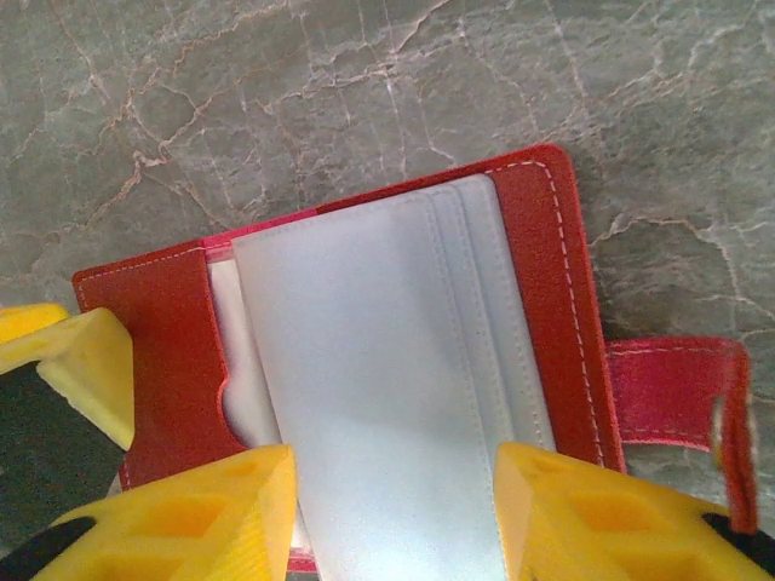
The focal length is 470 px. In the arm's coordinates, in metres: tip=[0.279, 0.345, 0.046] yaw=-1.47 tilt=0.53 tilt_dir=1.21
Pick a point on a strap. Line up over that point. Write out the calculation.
Strap: pixel (669, 380)
Where the gripper would land: (427, 427)
Error right in the image ~ 0.046 m
Error up in the image ~ 0.017 m
Image right, in the arm's axes = (cos(yaw), sin(yaw)) = (cos(-1.47), sin(-1.47)) = (0.101, -0.995)
Image up, in the arm's axes = (-sin(yaw), cos(yaw)) = (0.995, 0.101)
Move = error right * image right + error up * image up = 0.046 * (0.101, -0.995) + 0.017 * (0.995, 0.101) = (0.022, -0.044) m
New position = tip + move = (0.279, 0.345) + (0.022, -0.044) = (0.301, 0.301) m
Distance to move = sqrt(0.022**2 + (-0.044)**2) = 0.049 m
Lined up before the move (within 0.02 m)? 0.049 >= 0.02, so no
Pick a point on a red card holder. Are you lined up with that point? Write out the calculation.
Red card holder: pixel (158, 291)
Where the gripper would land: (427, 427)
Error right in the image ~ -0.087 m
Error up in the image ~ 0.022 m
Image right, in the arm's axes = (cos(yaw), sin(yaw)) = (cos(-1.47), sin(-1.47)) = (0.101, -0.995)
Image up, in the arm's axes = (-sin(yaw), cos(yaw)) = (0.995, 0.101)
Move = error right * image right + error up * image up = -0.087 * (0.101, -0.995) + 0.022 * (0.995, 0.101) = (0.013, 0.089) m
New position = tip + move = (0.279, 0.345) + (0.013, 0.089) = (0.292, 0.434) m
Distance to move = sqrt(0.013**2 + 0.089**2) = 0.090 m
Lined up (within 0.02 m)? 0.090 >= 0.02, so no
